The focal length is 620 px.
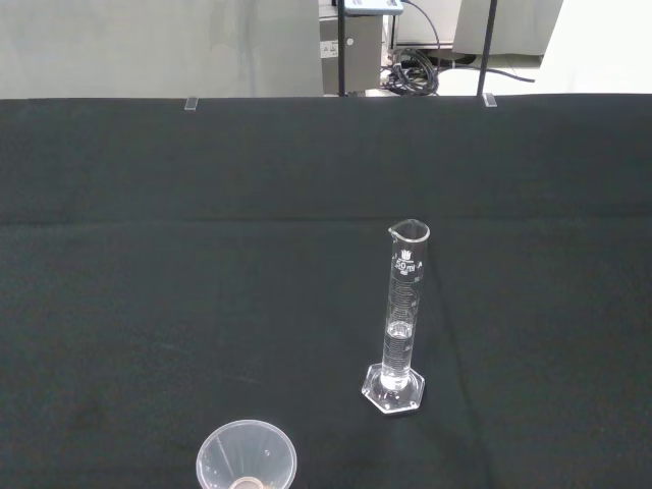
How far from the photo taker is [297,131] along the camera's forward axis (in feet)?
3.191

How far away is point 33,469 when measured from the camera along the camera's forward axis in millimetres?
538

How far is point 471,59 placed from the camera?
2.632 metres

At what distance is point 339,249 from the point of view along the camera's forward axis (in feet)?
2.490

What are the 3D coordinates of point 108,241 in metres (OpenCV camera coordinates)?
(-0.270, -0.004, 0.767)

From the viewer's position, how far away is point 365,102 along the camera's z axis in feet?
3.430

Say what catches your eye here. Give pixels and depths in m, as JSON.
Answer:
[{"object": "cylinder", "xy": [399, 321], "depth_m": 0.530}]

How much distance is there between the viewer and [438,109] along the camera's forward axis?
1.031m

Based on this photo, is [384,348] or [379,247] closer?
[384,348]

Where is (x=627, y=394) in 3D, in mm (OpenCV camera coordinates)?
(286, 144, 603)

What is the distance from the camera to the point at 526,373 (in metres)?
0.620

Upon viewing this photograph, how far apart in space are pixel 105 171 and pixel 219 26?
105.8cm

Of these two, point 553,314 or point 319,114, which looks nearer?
point 553,314

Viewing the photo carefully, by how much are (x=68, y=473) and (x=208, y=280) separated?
0.251 metres

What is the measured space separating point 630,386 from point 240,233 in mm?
463

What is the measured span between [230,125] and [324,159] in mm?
177

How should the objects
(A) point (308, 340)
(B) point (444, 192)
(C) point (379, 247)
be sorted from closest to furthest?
(A) point (308, 340) → (C) point (379, 247) → (B) point (444, 192)

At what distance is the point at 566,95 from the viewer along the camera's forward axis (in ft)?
3.518
